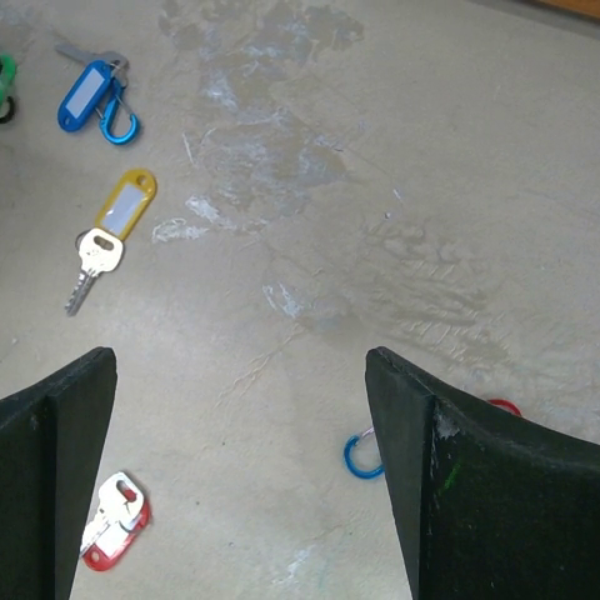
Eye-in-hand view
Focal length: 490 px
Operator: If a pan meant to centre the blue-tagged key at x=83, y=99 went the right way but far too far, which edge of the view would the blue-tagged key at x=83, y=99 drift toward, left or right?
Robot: right
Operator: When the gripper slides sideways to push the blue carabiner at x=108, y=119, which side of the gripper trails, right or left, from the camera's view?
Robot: right
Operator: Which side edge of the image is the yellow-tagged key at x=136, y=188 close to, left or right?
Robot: left
